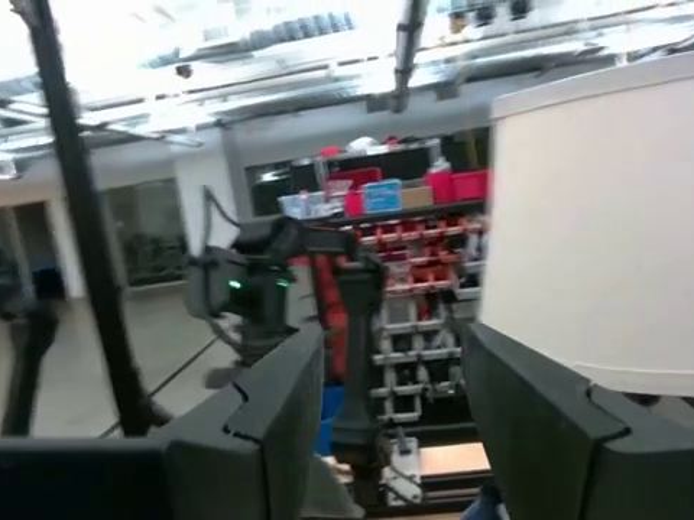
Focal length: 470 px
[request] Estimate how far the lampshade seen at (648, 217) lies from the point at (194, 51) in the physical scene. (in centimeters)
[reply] 437.5 centimeters
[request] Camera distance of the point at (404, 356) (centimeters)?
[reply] 247.3 centimeters
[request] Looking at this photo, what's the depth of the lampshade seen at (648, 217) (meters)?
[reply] 0.284 meters
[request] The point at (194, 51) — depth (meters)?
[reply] 3.993 meters
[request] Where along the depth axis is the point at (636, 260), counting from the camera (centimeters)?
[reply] 28.7 centimeters
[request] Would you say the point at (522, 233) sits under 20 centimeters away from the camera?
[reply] no
